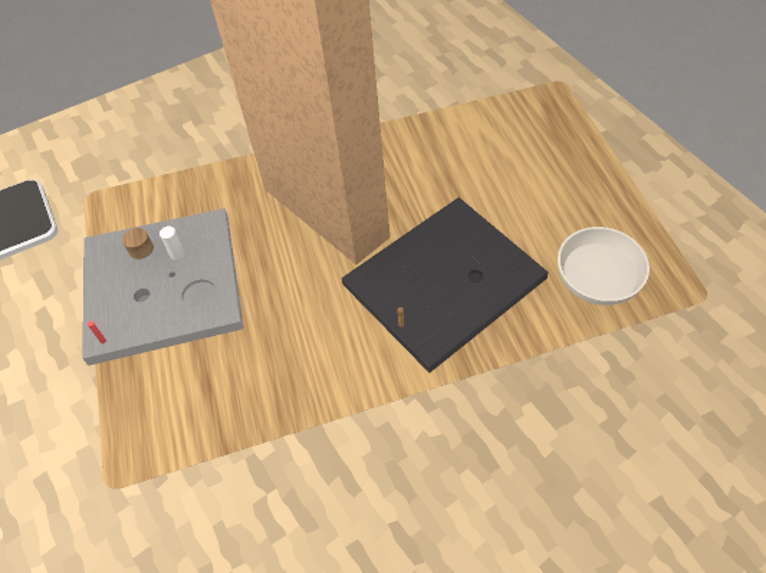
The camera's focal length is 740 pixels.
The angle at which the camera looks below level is 56°.
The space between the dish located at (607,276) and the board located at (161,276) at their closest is 23 cm.
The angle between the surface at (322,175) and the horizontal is 90°.
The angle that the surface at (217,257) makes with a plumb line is 90°.
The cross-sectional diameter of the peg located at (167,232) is 1 cm.
